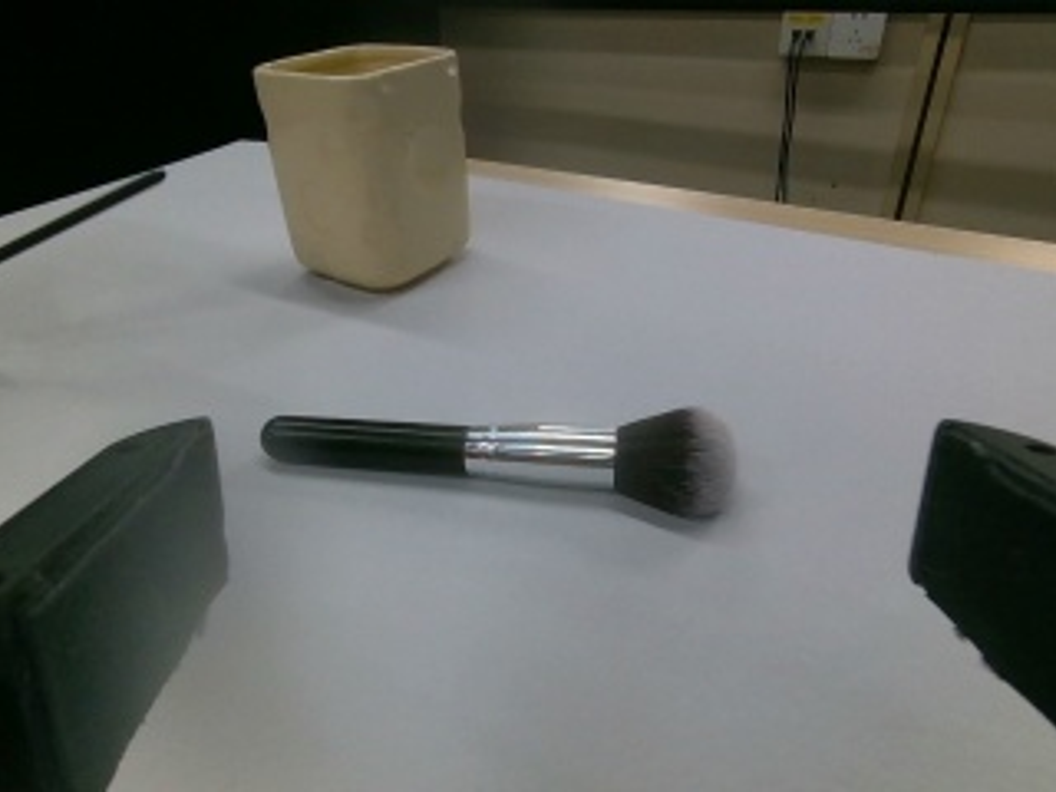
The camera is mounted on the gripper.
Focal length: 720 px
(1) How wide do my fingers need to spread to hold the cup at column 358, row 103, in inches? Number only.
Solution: 3.8
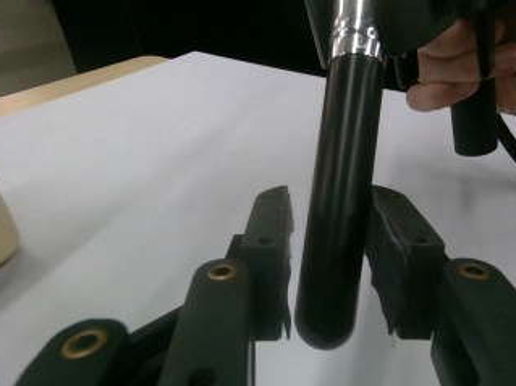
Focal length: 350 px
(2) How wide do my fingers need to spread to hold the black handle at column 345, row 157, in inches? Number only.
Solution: 0.6
